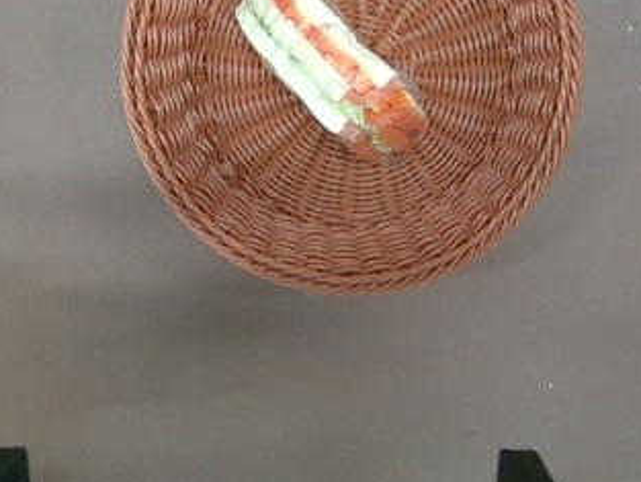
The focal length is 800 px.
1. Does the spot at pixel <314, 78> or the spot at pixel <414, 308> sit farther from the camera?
spot at pixel <414, 308>
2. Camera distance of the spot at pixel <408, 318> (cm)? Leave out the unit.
61.2
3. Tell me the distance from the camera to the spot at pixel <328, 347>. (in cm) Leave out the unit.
62.0
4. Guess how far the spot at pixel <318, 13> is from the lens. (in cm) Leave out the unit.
46.8
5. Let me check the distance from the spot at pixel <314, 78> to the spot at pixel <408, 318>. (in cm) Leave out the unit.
23.3
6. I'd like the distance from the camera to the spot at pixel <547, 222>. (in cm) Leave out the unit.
58.8
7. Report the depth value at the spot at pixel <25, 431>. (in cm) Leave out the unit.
64.6
